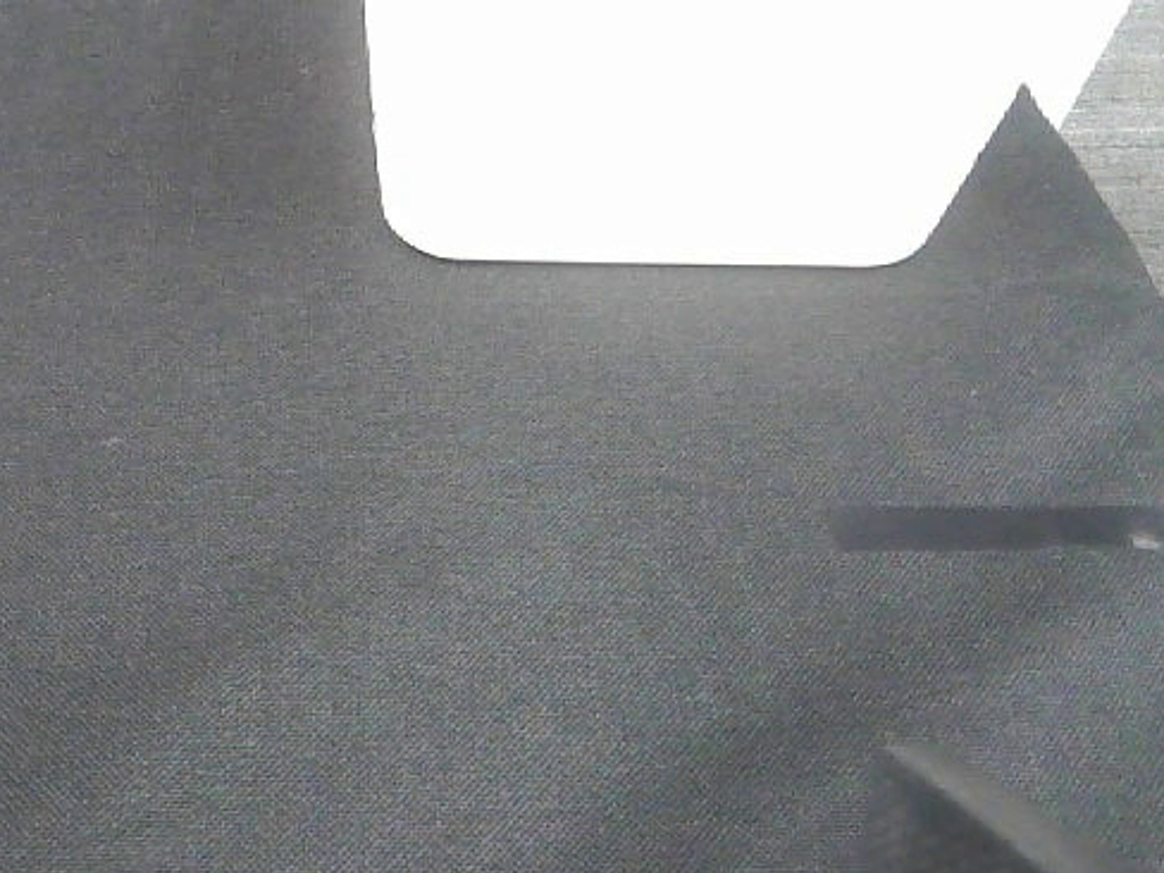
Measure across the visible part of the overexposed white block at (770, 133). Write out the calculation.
Real span ≈ 20.3 cm
Edge pixels: (373, 133), (991, 133)
Apparent span = 991 - 373 = 618 px
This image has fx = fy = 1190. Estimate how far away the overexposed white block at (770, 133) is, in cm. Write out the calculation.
Depth = focal length × real span / apparent span = 1190 × 20.3 / 618 = 39.1 cm
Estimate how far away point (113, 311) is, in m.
0.440
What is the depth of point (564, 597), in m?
0.374
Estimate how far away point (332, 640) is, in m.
0.366
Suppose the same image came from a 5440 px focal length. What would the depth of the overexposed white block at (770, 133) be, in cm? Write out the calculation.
Depth = focal length × real span / apparent span = 5440 × 20.3 / 618 = 178.7 cm
